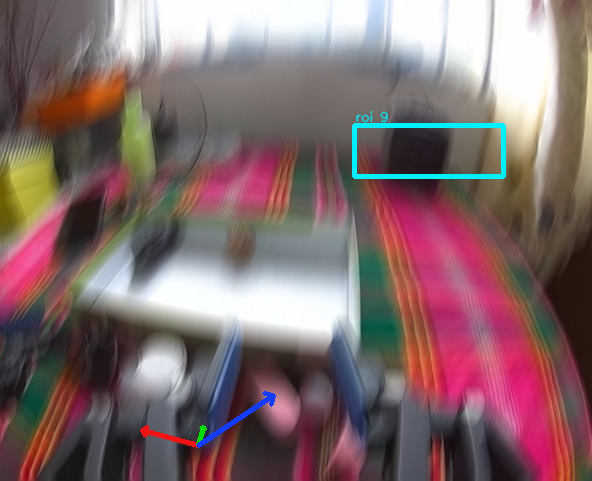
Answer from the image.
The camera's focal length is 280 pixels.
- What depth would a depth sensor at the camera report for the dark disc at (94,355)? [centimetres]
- 14.9 cm
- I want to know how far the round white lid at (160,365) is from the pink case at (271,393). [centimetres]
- 7.0 cm
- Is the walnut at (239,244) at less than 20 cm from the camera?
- no
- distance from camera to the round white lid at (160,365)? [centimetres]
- 14.2 cm
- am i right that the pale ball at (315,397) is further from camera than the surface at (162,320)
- no
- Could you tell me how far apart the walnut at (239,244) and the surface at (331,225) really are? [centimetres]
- 9.2 cm
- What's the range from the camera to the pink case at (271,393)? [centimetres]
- 14.3 cm
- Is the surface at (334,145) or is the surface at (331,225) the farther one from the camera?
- the surface at (334,145)
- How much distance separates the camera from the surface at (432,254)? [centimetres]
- 29.6 cm
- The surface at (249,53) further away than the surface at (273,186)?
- yes
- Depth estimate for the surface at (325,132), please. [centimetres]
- 62.4 cm
